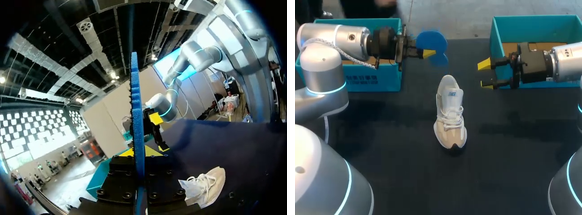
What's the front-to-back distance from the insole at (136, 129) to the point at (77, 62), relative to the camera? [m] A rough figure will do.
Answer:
3.7
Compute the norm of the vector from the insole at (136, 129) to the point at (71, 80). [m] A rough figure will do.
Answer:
6.7
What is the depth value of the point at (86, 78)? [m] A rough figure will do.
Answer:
5.6
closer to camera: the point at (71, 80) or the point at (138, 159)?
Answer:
point at (138, 159)
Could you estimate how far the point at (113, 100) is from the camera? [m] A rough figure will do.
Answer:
2.4
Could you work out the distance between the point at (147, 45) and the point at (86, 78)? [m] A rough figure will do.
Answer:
4.8
